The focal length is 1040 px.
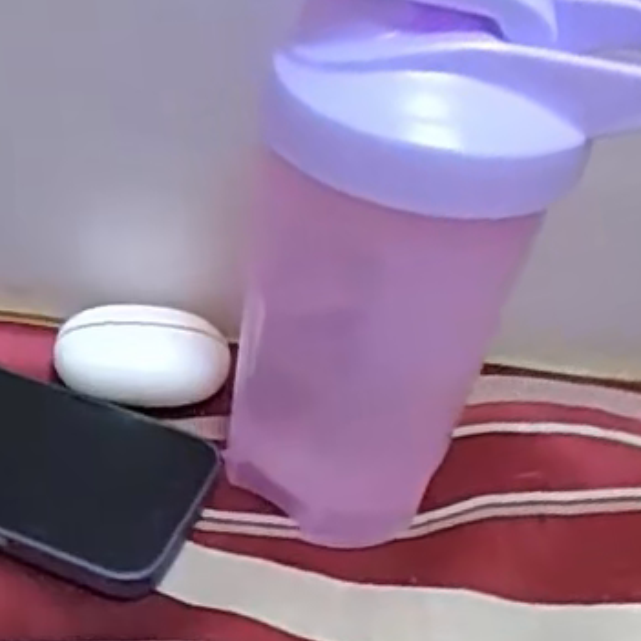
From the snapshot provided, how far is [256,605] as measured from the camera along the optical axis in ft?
1.035

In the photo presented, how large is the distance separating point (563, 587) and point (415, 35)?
186 millimetres

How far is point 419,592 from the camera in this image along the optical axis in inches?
13.10

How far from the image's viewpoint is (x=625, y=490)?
0.389 meters

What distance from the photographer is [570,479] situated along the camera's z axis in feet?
1.273

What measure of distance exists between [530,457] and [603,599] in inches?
2.32

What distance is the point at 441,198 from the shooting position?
264mm

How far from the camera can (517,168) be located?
0.861 ft

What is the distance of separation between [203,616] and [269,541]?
0.042 m

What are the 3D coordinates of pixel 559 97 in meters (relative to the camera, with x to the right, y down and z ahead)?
(0.056, -0.052, 0.268)

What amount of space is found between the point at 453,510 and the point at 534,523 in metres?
0.029

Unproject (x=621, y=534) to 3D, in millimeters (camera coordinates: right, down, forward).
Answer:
(102, 75, 374)

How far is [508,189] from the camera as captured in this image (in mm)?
266

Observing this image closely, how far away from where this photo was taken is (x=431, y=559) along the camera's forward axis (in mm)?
346

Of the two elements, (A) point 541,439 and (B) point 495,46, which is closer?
(B) point 495,46

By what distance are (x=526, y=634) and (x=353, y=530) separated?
62 mm

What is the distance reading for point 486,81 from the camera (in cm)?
26.6

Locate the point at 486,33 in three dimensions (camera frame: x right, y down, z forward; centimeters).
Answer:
(3.8, -6.7, 26.4)

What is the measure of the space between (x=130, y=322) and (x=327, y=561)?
0.112m
